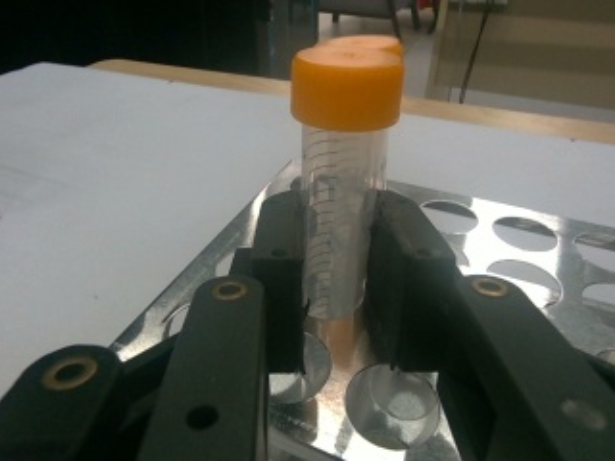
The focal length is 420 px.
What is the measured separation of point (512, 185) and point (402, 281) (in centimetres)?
24.8

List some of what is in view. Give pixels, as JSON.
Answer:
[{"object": "orange-capped clear tube", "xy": [344, 145]}, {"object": "metal rack", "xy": [550, 250]}]

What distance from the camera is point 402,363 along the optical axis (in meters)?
0.082

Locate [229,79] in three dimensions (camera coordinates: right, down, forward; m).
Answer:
(-0.099, -0.191, 0.528)

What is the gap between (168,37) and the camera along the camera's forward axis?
4.388 feet

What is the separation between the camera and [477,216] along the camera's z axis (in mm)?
129

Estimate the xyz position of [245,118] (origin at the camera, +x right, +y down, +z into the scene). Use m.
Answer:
(-0.057, -0.103, 0.383)

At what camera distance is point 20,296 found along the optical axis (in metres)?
0.209

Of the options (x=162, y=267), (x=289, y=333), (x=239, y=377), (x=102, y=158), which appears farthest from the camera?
(x=102, y=158)

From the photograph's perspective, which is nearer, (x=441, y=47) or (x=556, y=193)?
(x=556, y=193)

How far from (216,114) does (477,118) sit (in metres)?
0.263

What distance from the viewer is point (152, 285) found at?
0.215 meters

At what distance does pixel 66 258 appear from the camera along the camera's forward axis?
0.759 ft

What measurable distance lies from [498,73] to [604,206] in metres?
1.284

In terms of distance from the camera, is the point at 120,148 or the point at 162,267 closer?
the point at 162,267

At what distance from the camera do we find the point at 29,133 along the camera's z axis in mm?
359

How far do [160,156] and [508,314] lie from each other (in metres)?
0.306

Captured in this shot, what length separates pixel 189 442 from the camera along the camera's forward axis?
1.81 inches
